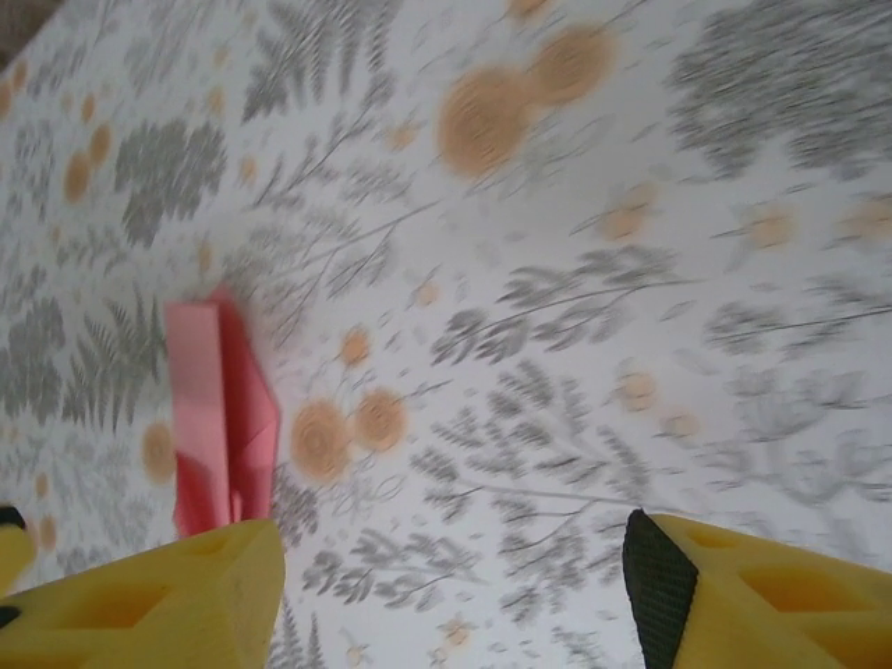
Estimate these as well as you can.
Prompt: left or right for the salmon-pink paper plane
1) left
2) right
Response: 1

